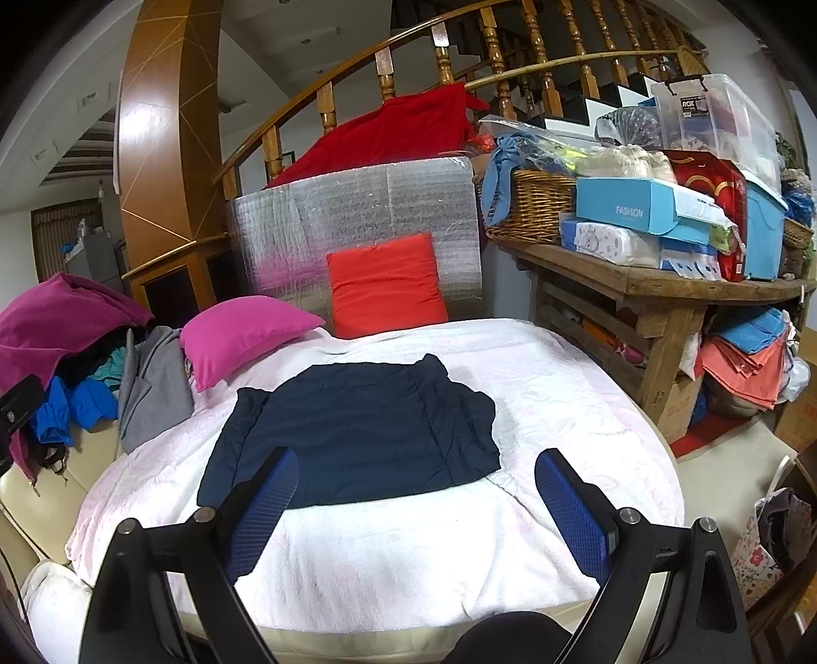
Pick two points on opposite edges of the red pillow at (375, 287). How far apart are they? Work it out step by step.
True size ≈ 39.1 cm
Opposite edges: (332, 295), (437, 277)
Size in pixels = √((437 − 332)² + (295 − 277)²) = 107 px
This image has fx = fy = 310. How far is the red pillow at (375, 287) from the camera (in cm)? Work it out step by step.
Distance from the camera = focal length × true size ÷ size in pixels = 310 × 39.1 ÷ 107 = 113.3 cm
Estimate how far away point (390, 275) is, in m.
1.097
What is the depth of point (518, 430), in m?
0.522
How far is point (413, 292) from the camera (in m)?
1.075
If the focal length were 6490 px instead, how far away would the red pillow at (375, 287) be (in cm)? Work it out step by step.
Distance from the camera = focal length × true size ÷ size in pixels = 6490 × 39.1 ÷ 107 = 2371.6 cm
